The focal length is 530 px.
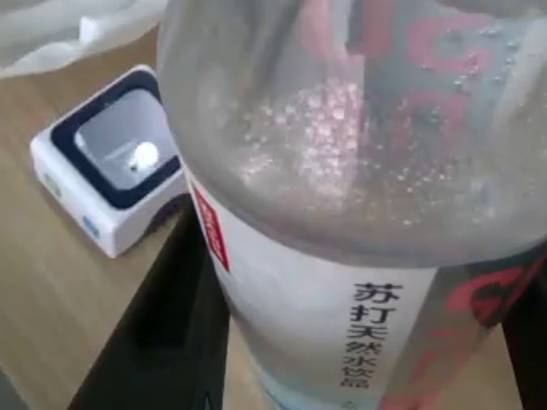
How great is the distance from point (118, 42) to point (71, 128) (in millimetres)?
104

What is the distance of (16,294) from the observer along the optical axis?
39.3cm

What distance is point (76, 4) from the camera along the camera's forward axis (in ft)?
1.611

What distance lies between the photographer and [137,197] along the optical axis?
0.388 metres

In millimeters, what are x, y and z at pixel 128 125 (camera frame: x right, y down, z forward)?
(-105, -58, 396)

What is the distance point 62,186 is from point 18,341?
0.370 ft

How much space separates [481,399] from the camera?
42.9cm

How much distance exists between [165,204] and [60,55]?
0.466 feet

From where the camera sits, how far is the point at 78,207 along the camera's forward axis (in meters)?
0.387

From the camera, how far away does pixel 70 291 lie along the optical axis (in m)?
0.401

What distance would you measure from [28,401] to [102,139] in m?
0.187

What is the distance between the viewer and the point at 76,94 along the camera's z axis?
46.9cm

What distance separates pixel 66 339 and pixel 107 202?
0.340 ft

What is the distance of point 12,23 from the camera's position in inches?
18.69

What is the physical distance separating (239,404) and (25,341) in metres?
0.158

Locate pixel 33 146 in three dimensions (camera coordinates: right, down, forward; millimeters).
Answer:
(-168, -41, 384)

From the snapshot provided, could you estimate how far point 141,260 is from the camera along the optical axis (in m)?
0.419

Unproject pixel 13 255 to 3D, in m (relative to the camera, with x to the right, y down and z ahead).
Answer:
(-0.191, 0.038, 0.404)
